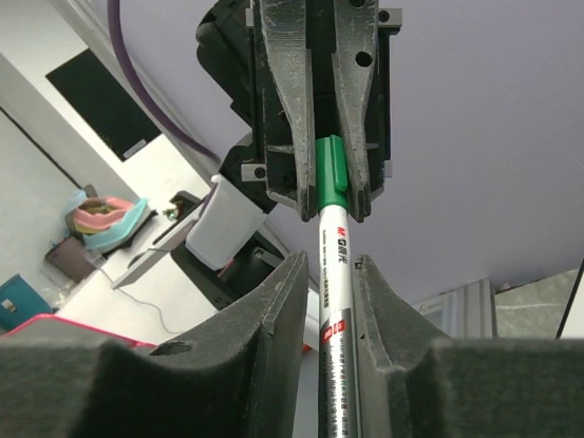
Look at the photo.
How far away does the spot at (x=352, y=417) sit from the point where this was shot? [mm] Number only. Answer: 103
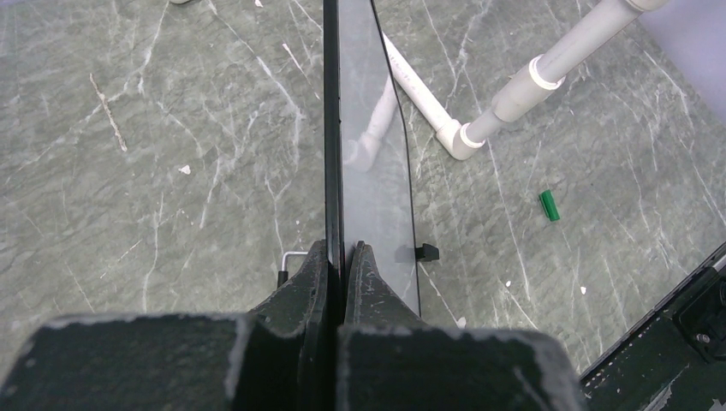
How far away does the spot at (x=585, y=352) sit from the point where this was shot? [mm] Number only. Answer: 444
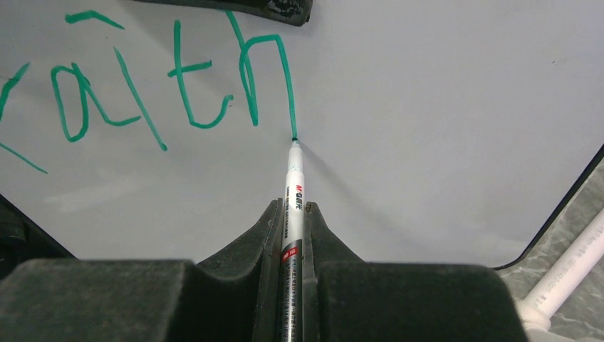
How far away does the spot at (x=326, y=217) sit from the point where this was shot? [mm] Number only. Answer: 243
